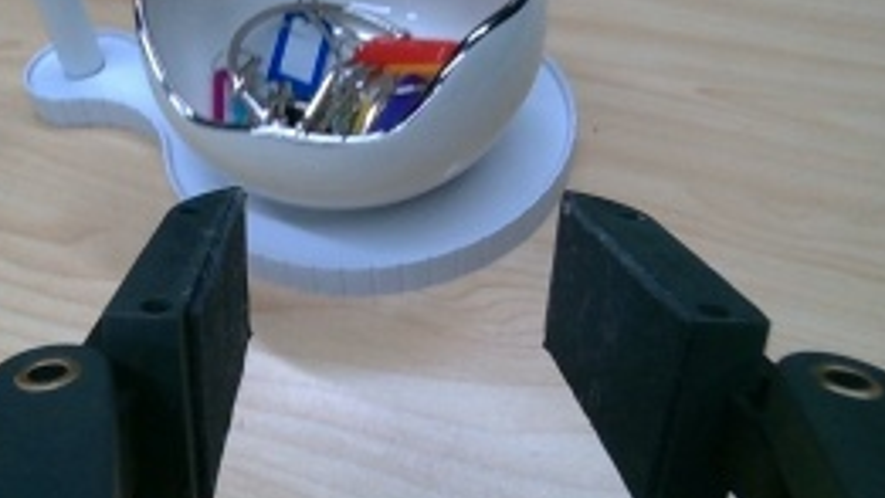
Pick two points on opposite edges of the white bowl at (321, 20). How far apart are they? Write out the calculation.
Real span ≈ 12.9 cm
Edges: (137, 20), (544, 20)
Apparent span = 544 − 137 = 407 px
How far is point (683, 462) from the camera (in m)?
0.077
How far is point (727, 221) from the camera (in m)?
0.265
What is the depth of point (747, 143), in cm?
28.9
